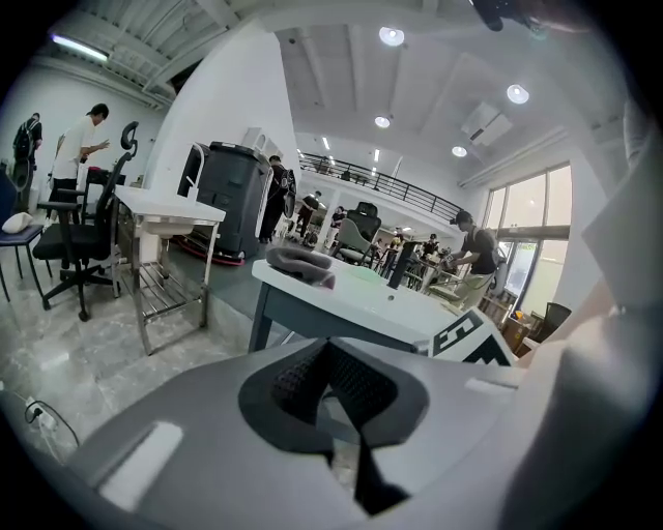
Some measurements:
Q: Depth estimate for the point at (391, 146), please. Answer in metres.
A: It's about 5.227 m away.
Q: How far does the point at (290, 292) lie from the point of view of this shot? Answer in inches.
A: Looks like 10.9 in.
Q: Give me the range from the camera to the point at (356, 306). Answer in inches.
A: Around 10.0 in.
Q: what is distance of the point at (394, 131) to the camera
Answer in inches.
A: I'd say 192.4 in.
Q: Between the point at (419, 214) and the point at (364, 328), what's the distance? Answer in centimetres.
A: 650.6 cm or so.
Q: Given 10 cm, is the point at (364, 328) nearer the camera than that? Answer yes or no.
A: No
